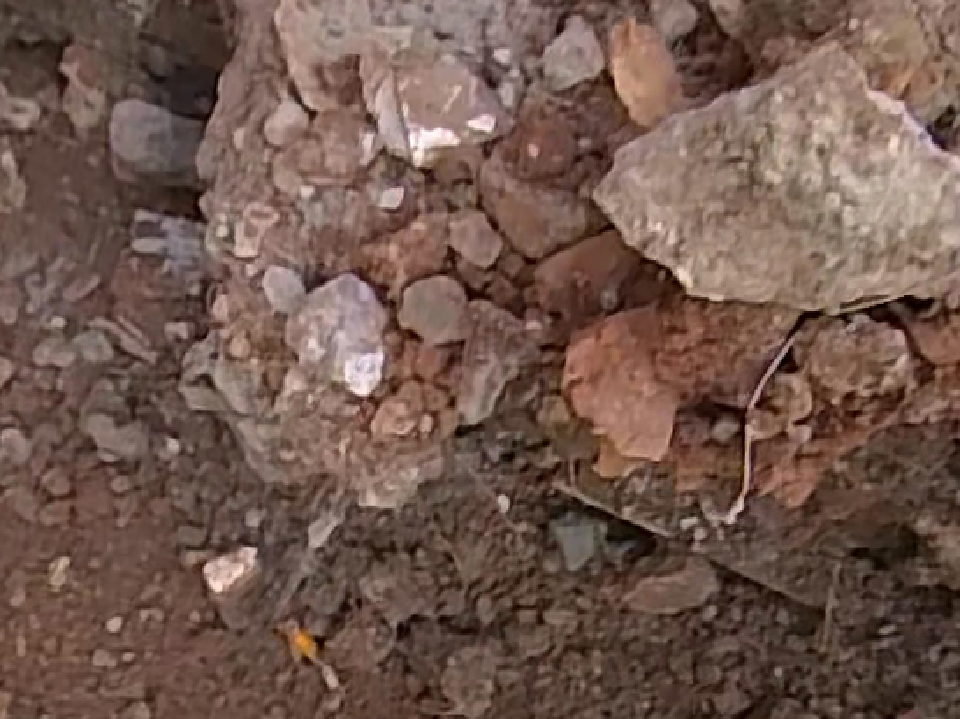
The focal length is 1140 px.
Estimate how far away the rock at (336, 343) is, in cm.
63.8
